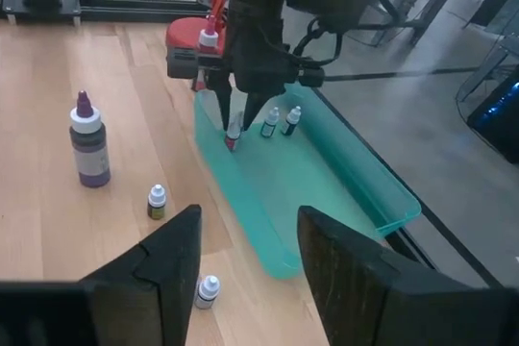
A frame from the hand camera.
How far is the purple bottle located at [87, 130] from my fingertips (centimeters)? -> about 24.4 cm
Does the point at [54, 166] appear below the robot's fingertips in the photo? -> no
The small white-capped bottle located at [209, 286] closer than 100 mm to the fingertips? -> no
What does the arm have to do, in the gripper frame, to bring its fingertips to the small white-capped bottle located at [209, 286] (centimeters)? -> left by 2.0 cm; down by 13.4 cm; forward by 12.5 cm
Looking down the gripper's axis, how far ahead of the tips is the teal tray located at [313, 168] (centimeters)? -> about 33.1 cm
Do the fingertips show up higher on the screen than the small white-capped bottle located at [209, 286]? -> yes
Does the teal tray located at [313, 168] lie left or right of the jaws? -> right
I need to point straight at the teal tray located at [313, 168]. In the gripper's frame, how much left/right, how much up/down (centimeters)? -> right by 12.5 cm; down by 9.9 cm
